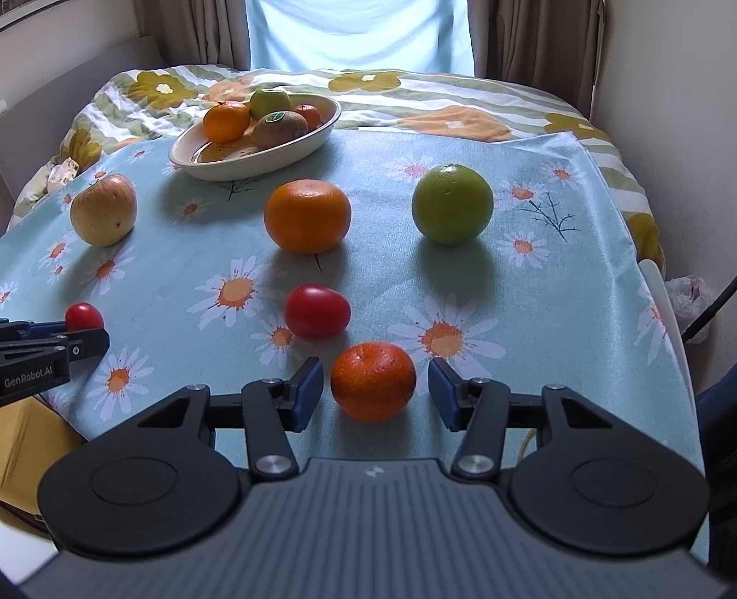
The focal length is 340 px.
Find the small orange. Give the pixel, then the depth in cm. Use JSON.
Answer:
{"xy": [373, 382], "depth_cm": 12.1}

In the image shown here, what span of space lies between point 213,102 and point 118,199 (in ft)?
3.749

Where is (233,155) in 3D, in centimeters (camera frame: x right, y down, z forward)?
(-15.6, -14.3, 34.4)

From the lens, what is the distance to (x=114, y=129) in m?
0.902

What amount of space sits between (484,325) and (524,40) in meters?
1.459

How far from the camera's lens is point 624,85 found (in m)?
0.788

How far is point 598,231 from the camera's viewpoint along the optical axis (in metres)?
0.236

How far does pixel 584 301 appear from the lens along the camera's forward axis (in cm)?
19.3

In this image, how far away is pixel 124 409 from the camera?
15.4 centimetres

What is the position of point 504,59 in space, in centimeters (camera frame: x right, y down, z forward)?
(56.5, -95.7, 116.5)

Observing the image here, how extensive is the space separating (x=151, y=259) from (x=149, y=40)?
1.855m

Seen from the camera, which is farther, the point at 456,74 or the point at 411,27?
the point at 411,27

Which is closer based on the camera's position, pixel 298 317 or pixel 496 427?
pixel 496 427

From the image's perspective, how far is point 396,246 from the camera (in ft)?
0.777

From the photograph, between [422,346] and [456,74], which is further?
[456,74]

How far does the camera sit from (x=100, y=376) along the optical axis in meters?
0.169

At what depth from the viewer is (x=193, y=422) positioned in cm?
6.9

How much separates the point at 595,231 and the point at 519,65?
133.8 centimetres
